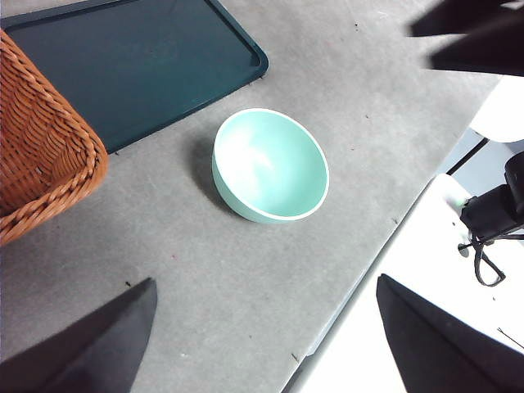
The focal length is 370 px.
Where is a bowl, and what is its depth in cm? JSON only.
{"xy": [271, 163], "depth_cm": 42.3}
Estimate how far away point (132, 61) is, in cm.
39.6
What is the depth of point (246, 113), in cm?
36.2
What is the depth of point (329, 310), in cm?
37.2
